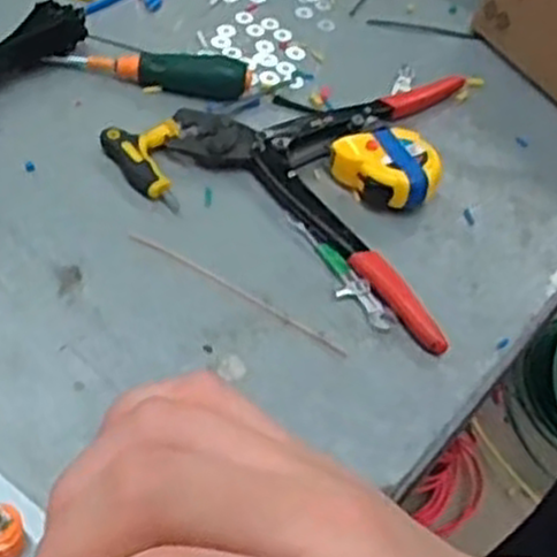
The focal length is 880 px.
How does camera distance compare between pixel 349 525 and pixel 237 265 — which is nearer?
pixel 349 525

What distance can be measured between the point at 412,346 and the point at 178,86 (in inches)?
11.71

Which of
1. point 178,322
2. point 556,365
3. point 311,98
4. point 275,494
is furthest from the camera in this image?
point 556,365

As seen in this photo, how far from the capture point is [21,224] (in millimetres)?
614

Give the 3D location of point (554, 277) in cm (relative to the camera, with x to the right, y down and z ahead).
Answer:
(20.4, -0.1, 67.3)

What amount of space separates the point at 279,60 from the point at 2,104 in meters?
0.250

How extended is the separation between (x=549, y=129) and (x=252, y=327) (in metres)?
0.365

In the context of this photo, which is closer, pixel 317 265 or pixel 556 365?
pixel 317 265

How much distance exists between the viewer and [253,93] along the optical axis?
0.750m

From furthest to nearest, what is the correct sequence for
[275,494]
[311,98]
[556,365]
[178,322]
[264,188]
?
1. [556,365]
2. [311,98]
3. [264,188]
4. [178,322]
5. [275,494]

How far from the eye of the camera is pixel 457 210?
702 mm

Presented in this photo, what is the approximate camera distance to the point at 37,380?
0.535 metres

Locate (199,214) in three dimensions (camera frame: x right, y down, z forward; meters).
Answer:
(-0.059, -0.048, 0.653)

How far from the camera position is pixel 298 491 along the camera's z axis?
20.6cm

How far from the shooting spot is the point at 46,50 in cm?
72.1

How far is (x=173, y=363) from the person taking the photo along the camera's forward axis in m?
0.560

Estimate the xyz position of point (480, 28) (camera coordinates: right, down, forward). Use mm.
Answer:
(195, -242, 859)

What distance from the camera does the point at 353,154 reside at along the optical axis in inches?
26.68

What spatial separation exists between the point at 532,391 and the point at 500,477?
4.93 inches

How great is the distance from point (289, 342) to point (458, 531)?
1.832 feet

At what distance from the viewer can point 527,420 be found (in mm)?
1143

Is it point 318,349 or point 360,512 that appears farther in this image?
point 318,349

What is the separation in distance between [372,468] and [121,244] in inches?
9.12
